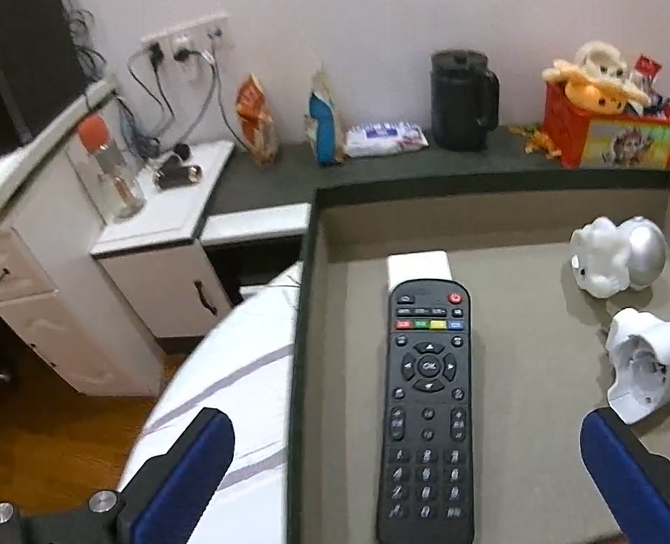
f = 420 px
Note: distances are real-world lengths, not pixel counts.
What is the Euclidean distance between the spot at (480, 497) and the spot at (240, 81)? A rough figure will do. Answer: 105 cm
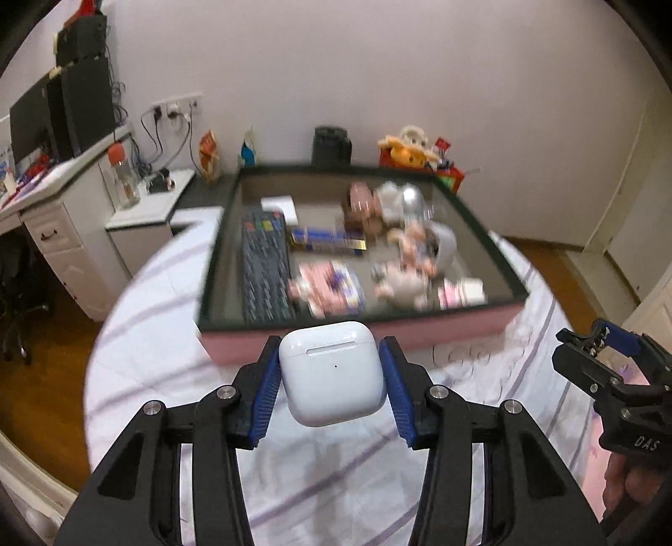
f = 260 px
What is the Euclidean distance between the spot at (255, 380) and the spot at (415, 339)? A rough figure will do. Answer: 15 cm
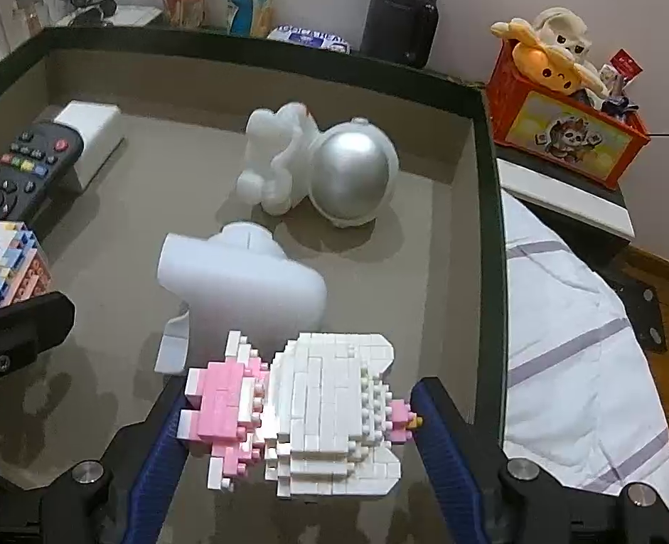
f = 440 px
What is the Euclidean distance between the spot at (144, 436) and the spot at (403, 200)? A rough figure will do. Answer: 18 cm
